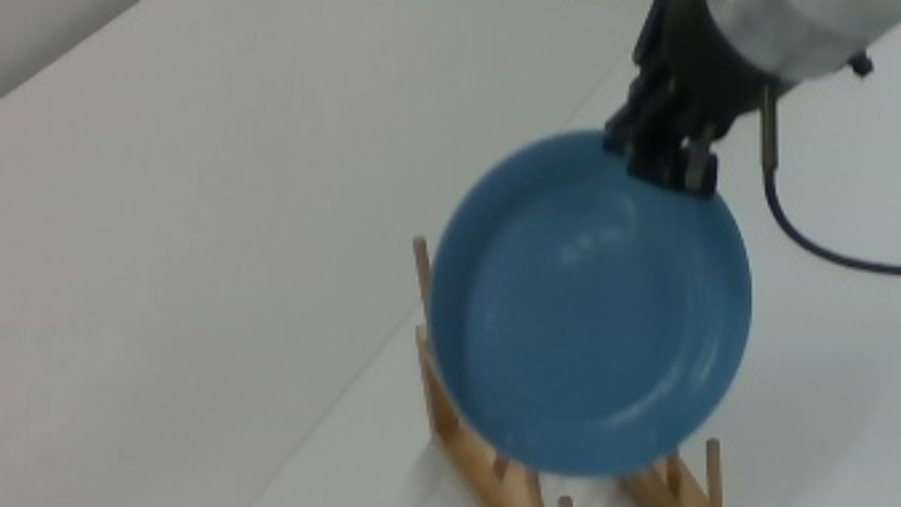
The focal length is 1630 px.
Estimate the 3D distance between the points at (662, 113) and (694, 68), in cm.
6.8
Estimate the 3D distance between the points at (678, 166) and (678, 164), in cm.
0.5
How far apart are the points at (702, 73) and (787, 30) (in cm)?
7.1
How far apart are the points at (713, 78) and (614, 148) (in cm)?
14.0
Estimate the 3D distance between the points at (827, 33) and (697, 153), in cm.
12.8
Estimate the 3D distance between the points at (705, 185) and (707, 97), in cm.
5.3
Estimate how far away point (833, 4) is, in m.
0.682
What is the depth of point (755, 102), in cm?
78.0
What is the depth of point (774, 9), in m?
0.697
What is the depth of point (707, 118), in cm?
79.4
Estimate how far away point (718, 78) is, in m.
0.764
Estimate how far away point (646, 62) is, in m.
0.847
